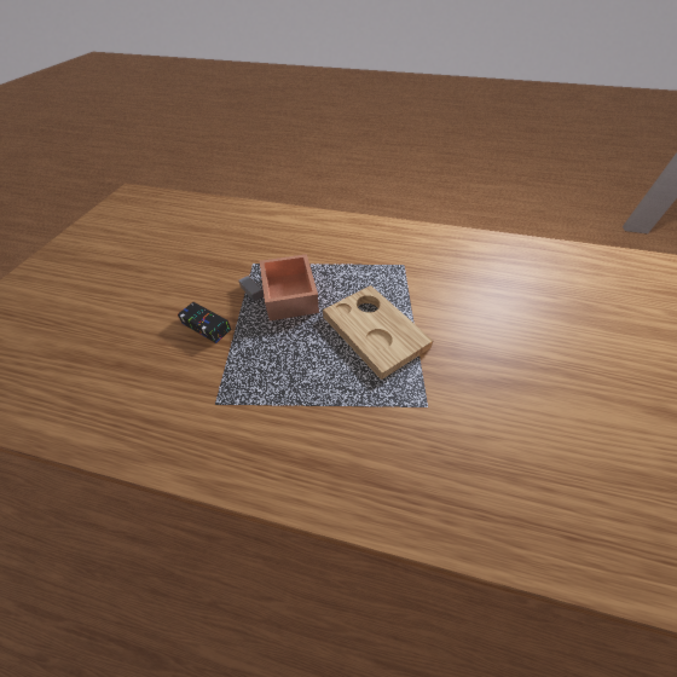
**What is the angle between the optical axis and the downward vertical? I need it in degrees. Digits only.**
39

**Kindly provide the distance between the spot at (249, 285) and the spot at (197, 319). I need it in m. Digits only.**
0.118

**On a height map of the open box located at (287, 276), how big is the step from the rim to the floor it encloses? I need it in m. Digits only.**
0.039

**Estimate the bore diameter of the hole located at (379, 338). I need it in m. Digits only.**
0.044

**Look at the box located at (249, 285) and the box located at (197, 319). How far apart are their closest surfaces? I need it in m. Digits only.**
0.074

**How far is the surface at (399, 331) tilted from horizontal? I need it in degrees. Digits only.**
0

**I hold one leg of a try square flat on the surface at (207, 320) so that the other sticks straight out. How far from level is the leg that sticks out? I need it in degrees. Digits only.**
90

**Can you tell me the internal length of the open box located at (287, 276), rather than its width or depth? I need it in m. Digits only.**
0.099

